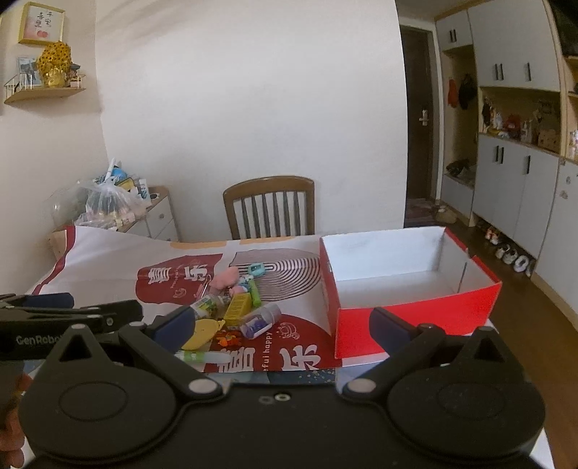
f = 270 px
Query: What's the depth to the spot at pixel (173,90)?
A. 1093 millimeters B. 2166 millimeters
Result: A. 1093 millimeters
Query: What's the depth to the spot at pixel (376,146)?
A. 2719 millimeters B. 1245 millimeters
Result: B. 1245 millimeters
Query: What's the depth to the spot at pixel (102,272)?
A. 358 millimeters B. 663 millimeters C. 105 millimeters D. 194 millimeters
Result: B. 663 millimeters
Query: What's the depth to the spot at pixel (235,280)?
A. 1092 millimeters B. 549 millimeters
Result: B. 549 millimeters
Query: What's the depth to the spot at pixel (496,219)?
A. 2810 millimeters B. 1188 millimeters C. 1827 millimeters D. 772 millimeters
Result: C. 1827 millimeters
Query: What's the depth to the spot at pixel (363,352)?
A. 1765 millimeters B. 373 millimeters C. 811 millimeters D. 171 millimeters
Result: B. 373 millimeters
